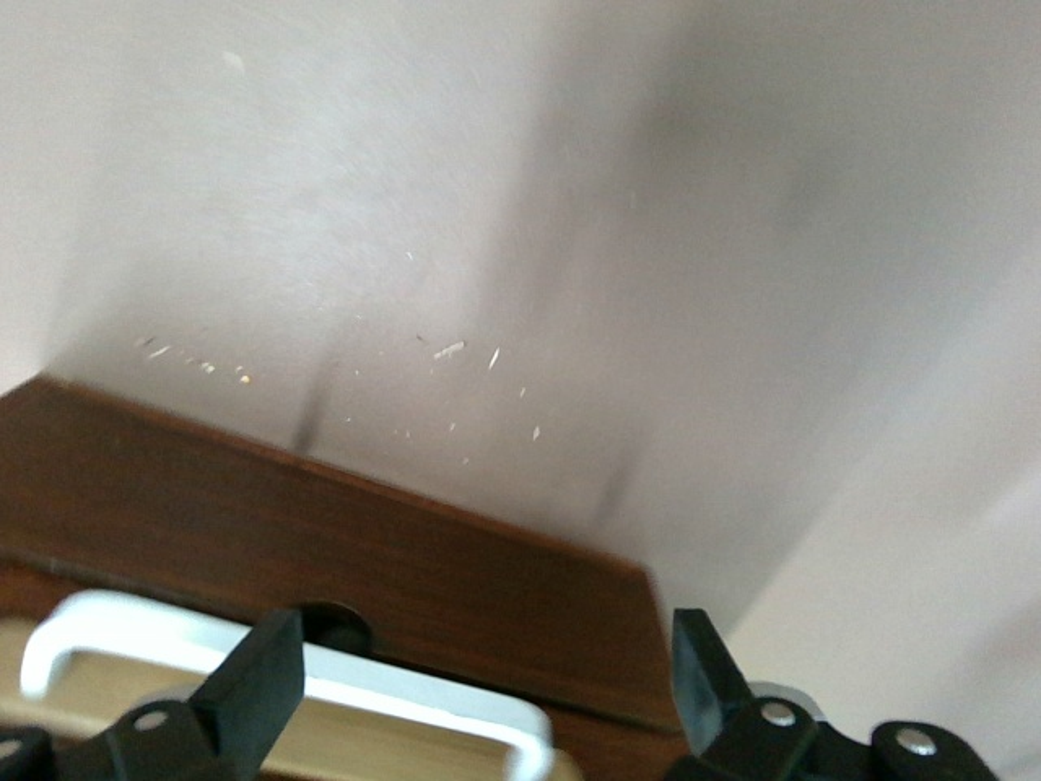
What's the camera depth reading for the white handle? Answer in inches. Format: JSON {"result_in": 7.3}
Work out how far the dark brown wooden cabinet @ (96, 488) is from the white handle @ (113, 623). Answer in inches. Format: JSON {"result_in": 3.8}
